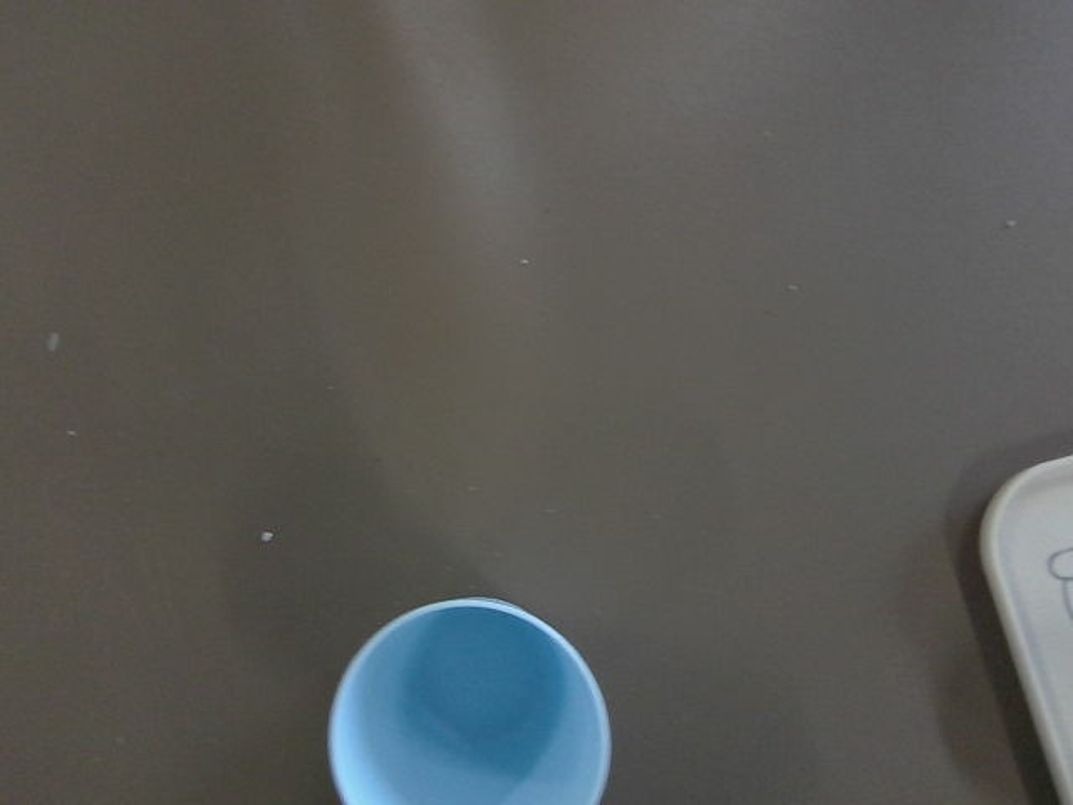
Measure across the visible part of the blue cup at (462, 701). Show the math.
Actual size ≈ 9.0 cm
Endpoints: (334, 701), (602, 701)
Size in the image = 602 - 334 = 268 px
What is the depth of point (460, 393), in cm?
31.1
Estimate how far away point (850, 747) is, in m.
0.298
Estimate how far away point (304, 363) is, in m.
0.311
